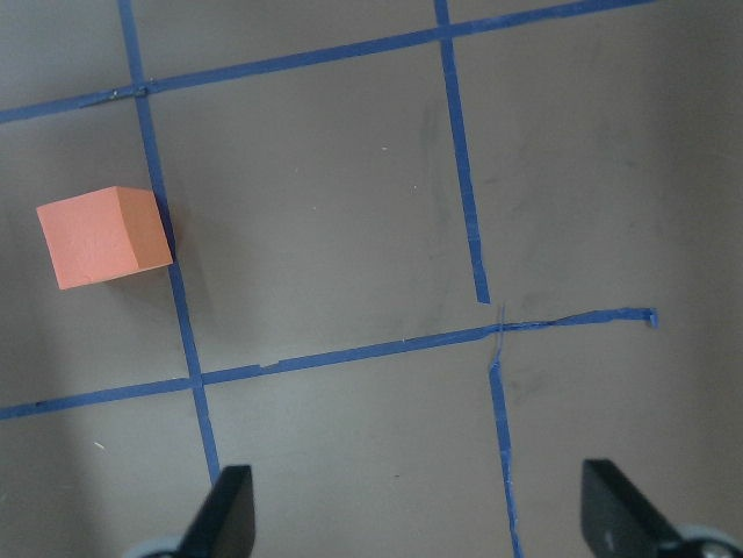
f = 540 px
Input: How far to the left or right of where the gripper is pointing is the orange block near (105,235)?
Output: left by 19.9 centimetres
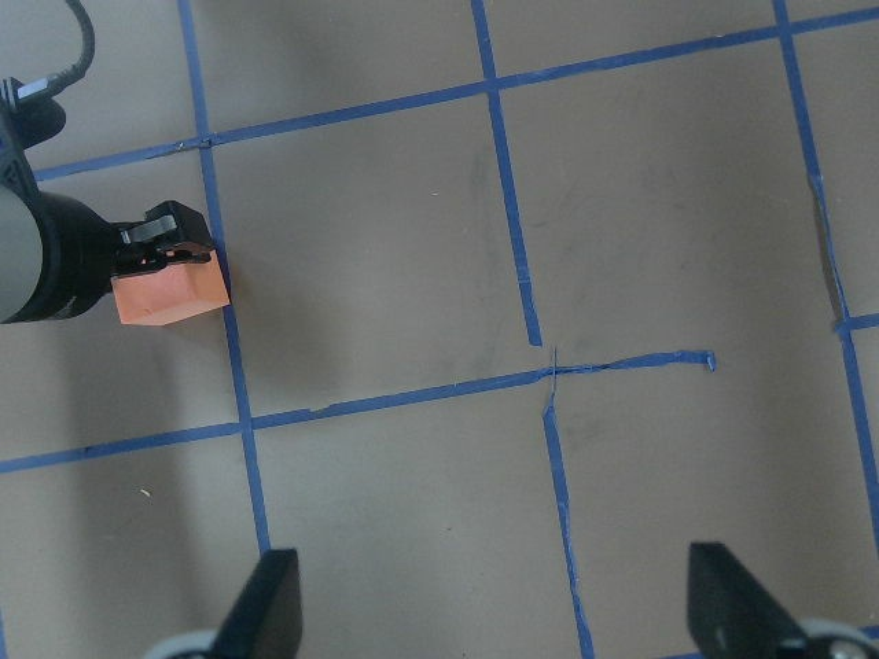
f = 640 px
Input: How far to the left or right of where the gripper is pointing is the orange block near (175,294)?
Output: left by 20.6 centimetres
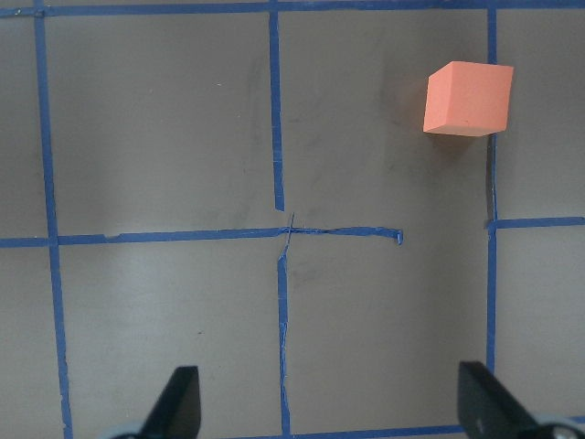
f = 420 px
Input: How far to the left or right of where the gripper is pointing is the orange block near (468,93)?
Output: right by 14.8 centimetres
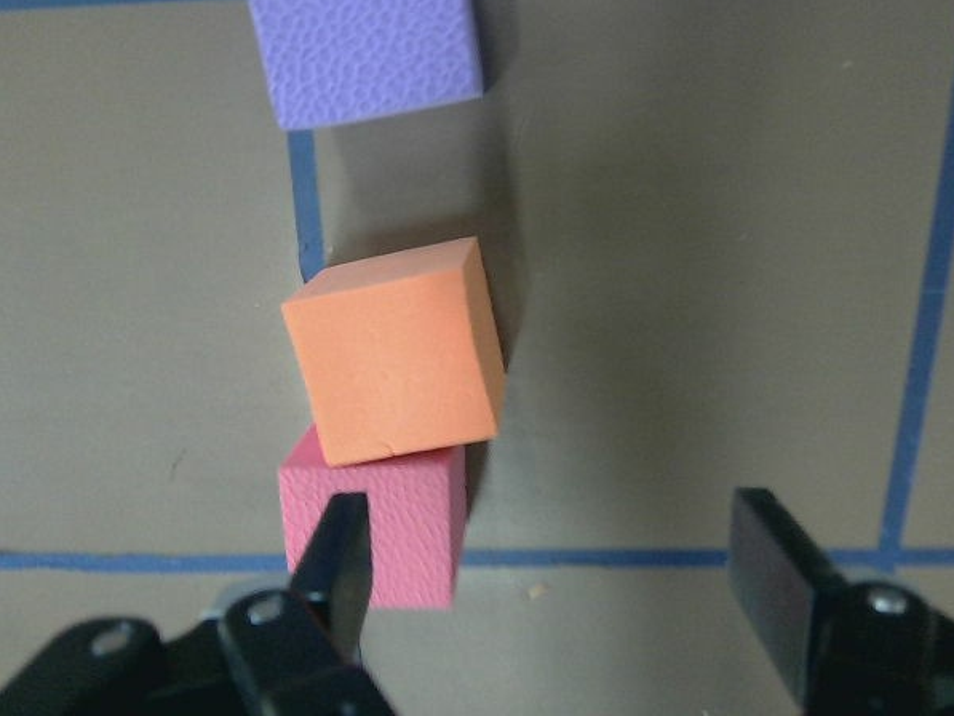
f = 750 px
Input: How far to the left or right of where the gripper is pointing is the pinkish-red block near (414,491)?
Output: left by 4.2 centimetres
